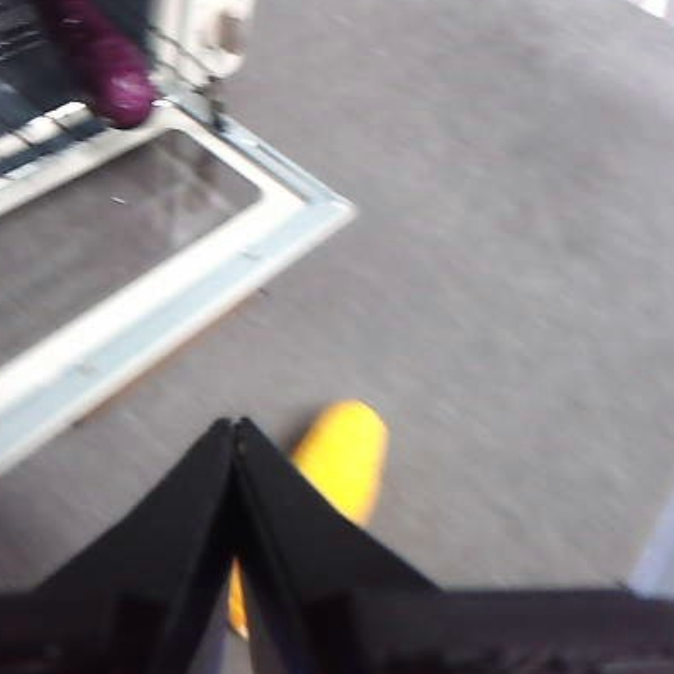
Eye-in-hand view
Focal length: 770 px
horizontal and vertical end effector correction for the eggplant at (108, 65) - left: 0.072 m, up: 0.036 m
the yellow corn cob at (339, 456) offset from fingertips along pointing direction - 0.221 m
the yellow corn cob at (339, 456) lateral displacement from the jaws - right: 0.051 m
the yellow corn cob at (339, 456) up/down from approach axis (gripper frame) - down: 0.139 m
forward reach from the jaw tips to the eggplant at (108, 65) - 0.351 m
